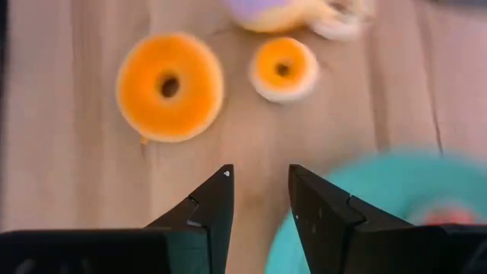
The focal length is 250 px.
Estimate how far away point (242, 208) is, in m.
0.193
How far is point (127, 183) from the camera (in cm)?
20.3
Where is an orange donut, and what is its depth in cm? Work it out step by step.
Location: (170, 82)
Edge pixels: (170, 34), (170, 141)
Apparent size = 141 - 34 = 107 px
Actual size ≈ 7.6 cm
Depth = focal length · actual size / apparent size = 250 · 7.6 / 107 = 17.8 cm
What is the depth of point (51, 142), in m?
0.211
